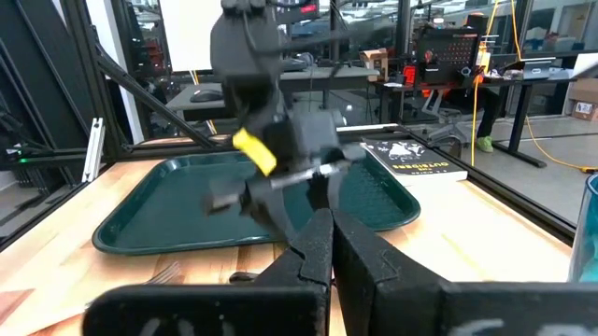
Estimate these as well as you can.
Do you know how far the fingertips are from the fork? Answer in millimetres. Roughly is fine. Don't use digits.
three hundred twenty-one millimetres

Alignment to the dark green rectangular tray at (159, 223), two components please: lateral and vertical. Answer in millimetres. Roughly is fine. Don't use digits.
left by two hundred twenty-seven millimetres / down by one hundred eighty-one millimetres

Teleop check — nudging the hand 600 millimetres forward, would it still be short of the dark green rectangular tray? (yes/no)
no

